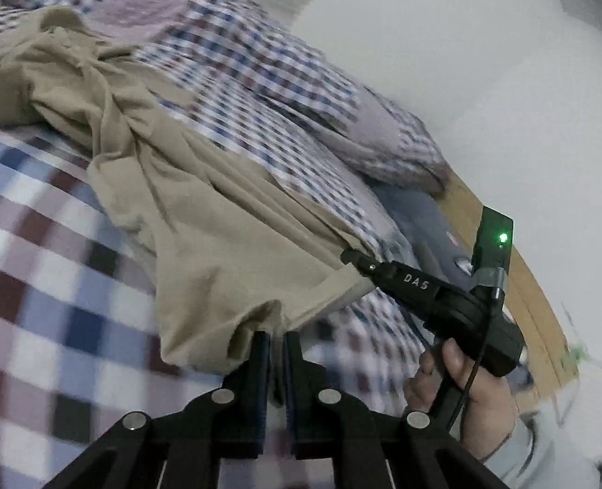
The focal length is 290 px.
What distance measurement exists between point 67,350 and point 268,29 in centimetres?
87.8

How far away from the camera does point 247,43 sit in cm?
61.9

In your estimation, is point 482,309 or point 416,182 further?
point 416,182

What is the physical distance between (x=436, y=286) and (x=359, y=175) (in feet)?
3.458

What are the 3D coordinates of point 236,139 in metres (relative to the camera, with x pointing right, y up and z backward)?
(-0.106, 0.182, -0.462)

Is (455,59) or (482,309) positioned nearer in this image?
(482,309)

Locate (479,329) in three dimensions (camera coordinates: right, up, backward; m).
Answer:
(0.121, -0.053, -0.158)

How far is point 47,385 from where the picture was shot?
8.4 cm

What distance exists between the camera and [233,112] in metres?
0.542

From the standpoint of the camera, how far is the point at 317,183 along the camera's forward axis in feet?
2.007

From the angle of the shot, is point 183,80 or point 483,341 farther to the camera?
point 183,80

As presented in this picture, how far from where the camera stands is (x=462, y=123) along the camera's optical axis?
141.2 cm

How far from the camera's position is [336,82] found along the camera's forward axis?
817 millimetres

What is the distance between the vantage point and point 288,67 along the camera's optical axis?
703 mm

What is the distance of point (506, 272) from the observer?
0.167m

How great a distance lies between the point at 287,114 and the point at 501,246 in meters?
0.746

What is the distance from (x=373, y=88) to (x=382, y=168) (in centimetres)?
56.1
